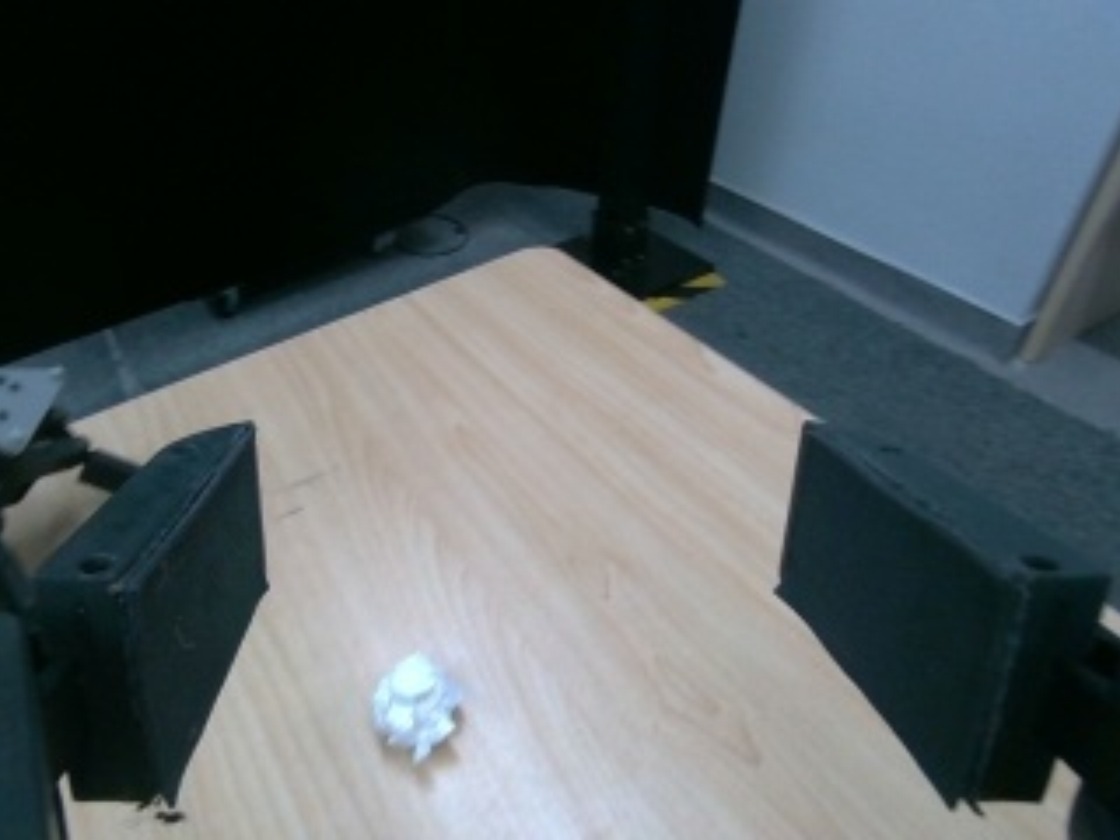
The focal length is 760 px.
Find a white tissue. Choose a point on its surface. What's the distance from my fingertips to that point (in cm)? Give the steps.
Where the fingertips would meet: at (520, 477), depth ≈ 11.2 cm
White tissue: at (418, 698), depth ≈ 32.1 cm
Forward = object depth − fingertip depth = 32.1 − 11.2 = 20.9 cm
Right of the fingertips ≈ -2.6 cm
Down from the fingertips ≈ 10.9 cm
Straight-line distance = √(forward² + right² + down²) = √(20.9² + (-2.6)² + 10.9²) = 23.7 cm
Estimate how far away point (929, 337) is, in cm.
149.6
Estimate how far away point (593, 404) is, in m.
0.49
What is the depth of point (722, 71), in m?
1.42
